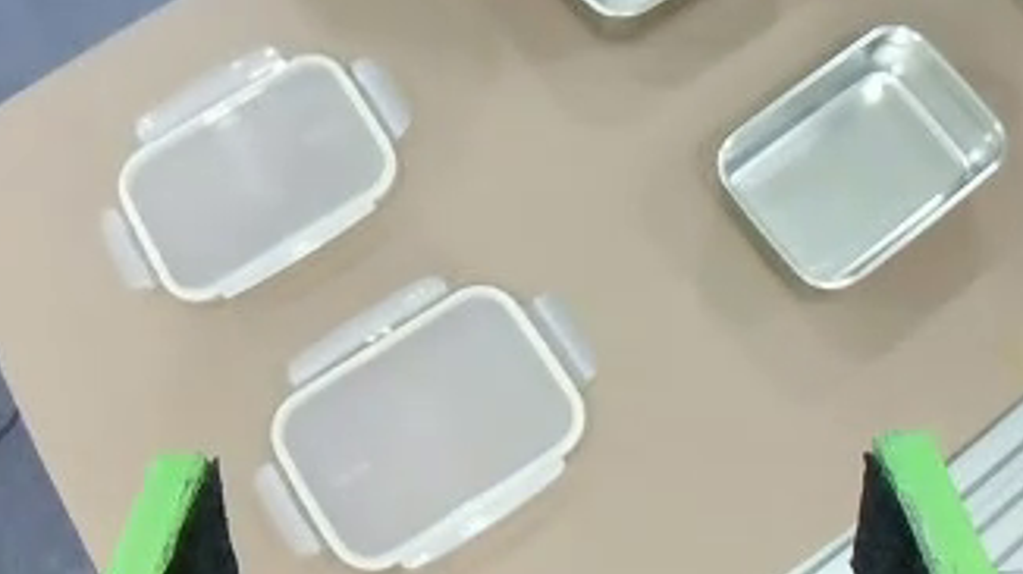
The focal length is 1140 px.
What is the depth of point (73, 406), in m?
0.73
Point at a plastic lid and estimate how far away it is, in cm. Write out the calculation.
Pixel: (283, 158)
Edge pixels: (145, 252), (368, 106)
Span in pixels = sqrt((368 - 145)**2 + (252 - 106)**2) = 267 px
Physical span ~ 19.1 cm
Depth = focal length * physical span / span in pixels = 1140 * 19.1 / 267 = 81.6 cm
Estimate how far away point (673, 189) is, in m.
0.79
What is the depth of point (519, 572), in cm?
69.1
